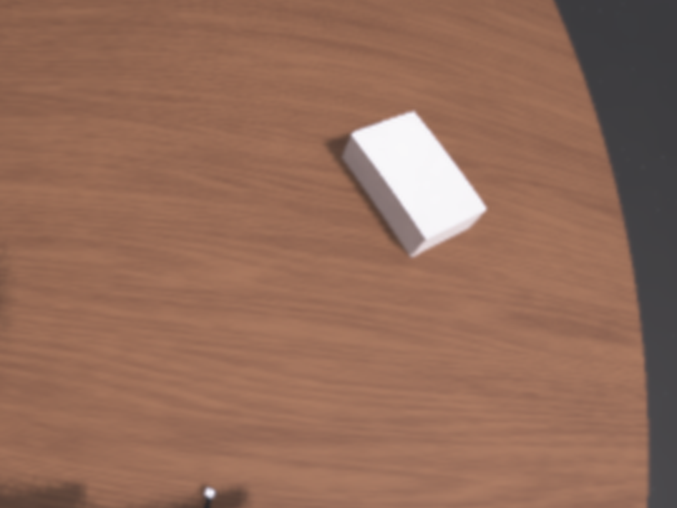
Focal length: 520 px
Q1. Which has more distance from the camera: pixel (393, 456) or the block at (411, 182)?
A1. the block at (411, 182)

Q2. Which has more distance from the camera: pixel (424, 431) or pixel (137, 109)?
A2. pixel (137, 109)

Q3. Which has more distance from the camera: pixel (164, 11) or pixel (512, 370)?
A3. pixel (164, 11)

Q4. distance from camera to pixel (265, 189)?
A4. 9 in

Q5. From this vantage point, how far off is pixel (424, 192)?
A5. 9 in

Q6. I'd like to know the distance between pixel (424, 192) and pixel (393, 456).
A6. 4 in

